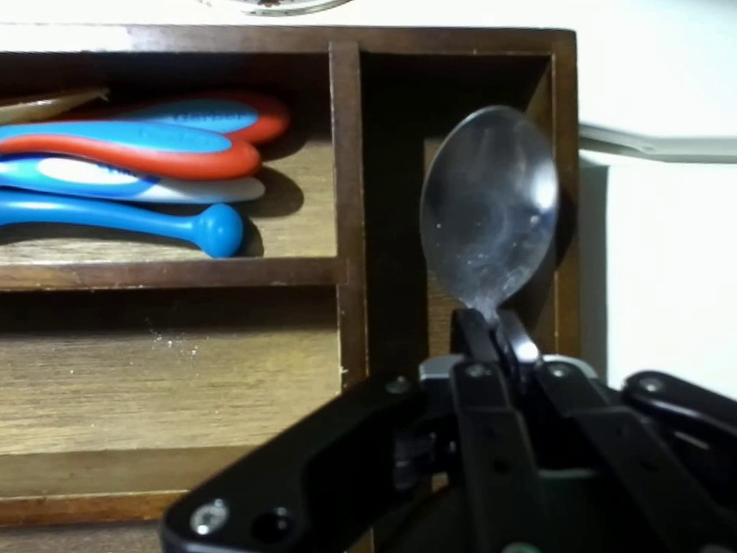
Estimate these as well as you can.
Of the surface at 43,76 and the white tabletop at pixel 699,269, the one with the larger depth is the white tabletop at pixel 699,269.
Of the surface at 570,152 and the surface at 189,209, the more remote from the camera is the surface at 189,209.
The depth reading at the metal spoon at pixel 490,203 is 170mm.
